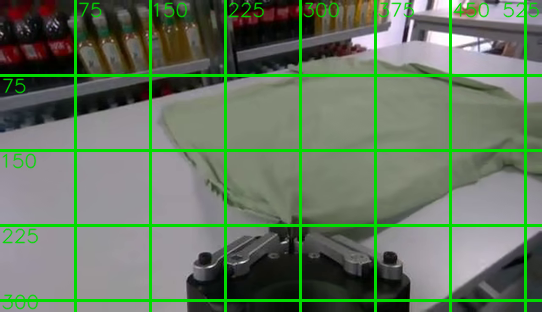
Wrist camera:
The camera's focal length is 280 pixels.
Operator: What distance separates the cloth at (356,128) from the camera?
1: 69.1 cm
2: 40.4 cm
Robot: 2
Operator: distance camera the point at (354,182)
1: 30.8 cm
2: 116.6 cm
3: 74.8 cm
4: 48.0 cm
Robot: 1
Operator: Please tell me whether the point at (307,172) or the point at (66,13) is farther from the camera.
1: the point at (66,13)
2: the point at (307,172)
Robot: 1
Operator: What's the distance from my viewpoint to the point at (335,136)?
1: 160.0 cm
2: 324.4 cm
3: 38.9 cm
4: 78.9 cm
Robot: 3
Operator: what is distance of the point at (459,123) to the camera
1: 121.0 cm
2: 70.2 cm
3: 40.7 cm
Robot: 3
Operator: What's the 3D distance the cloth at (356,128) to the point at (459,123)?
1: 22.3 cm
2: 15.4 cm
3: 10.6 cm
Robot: 2
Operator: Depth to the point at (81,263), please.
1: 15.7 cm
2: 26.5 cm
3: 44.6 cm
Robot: 2
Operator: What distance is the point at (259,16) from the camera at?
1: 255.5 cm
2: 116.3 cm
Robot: 2
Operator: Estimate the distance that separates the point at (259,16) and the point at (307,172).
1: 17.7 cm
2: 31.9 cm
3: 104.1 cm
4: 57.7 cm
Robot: 3
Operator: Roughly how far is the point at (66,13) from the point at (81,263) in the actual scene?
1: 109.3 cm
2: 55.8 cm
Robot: 1
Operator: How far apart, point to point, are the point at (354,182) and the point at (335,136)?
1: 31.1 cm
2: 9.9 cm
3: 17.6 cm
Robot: 2
